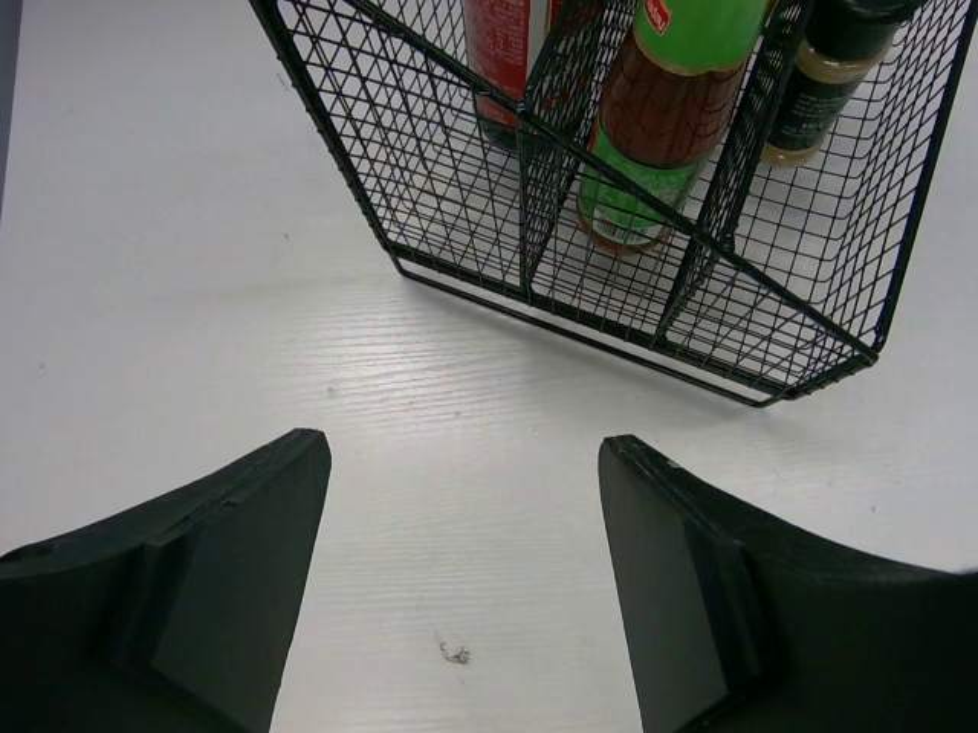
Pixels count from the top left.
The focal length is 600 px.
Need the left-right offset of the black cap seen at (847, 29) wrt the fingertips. right 152 millimeters
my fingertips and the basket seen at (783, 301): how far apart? roughly 128 millimeters
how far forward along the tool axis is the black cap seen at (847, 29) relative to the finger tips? roughly 179 millimeters
